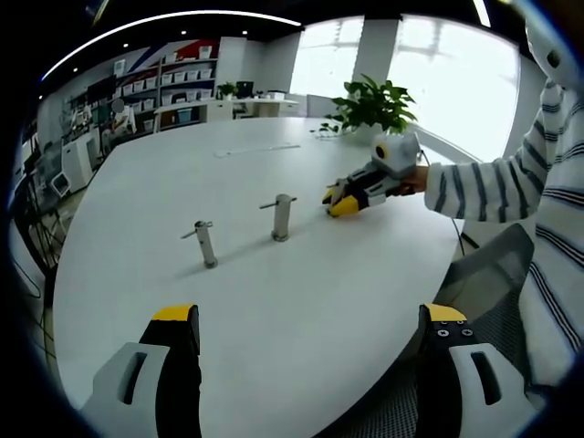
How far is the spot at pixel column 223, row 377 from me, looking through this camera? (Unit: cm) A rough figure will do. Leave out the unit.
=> 12
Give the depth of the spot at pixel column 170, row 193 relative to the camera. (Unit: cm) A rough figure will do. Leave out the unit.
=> 32
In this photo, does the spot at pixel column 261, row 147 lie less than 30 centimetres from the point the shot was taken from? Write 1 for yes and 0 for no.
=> 0
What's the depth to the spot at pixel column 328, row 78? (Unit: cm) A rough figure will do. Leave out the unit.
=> 275
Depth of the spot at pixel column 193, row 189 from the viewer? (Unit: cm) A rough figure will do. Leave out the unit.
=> 34
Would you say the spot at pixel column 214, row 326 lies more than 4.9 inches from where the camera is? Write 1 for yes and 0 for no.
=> 1
